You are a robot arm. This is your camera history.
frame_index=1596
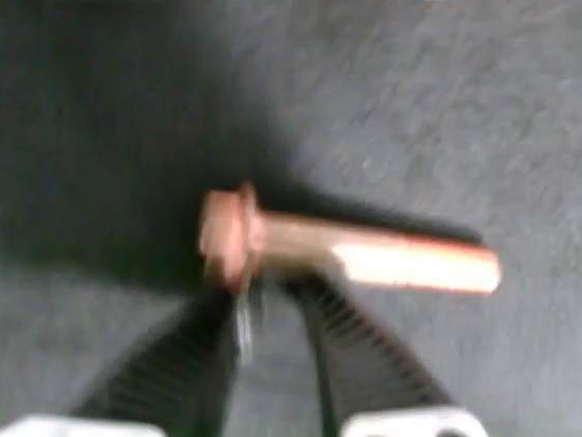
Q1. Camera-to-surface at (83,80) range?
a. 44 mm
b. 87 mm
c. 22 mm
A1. b

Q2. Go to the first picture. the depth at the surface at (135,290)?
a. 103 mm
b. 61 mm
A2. a

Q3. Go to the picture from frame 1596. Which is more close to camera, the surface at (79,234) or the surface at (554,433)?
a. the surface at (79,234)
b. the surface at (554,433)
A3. a

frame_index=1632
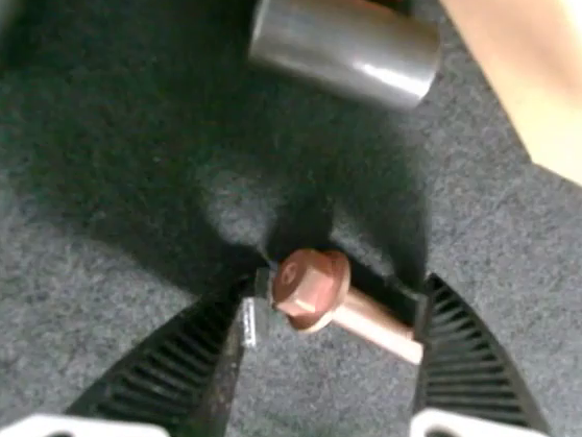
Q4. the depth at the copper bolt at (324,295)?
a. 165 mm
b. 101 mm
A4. b

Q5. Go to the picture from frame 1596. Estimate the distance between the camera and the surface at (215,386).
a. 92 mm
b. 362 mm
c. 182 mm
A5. a

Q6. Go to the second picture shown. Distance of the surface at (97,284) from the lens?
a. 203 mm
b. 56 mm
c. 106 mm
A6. c

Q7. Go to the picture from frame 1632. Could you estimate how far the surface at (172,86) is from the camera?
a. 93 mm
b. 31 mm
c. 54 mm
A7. a

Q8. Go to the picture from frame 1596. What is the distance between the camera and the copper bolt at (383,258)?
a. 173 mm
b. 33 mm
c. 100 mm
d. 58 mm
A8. c

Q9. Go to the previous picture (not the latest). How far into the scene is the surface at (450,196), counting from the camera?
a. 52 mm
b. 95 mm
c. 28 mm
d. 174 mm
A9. b

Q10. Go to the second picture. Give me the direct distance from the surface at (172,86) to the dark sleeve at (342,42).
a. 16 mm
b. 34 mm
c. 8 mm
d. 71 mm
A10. b

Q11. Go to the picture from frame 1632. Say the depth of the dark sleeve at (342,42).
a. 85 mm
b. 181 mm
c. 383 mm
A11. a

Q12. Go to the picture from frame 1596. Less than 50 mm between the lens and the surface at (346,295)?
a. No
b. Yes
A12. a

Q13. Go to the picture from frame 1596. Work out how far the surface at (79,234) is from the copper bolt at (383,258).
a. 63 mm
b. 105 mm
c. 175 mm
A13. a

